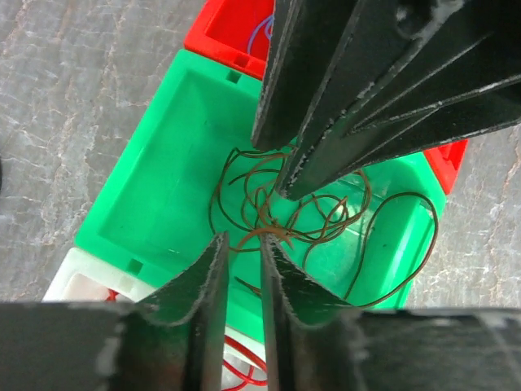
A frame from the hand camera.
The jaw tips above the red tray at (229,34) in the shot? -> No.
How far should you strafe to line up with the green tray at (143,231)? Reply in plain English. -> It's 6.7 centimeters to the left.
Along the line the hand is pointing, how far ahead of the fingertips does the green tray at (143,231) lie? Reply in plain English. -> 5.0 centimeters in the pointing direction.
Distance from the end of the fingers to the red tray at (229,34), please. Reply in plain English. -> Around 14.5 centimeters to the red tray at (229,34).
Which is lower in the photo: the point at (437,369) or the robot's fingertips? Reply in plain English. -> The point at (437,369) is lower in the photo.
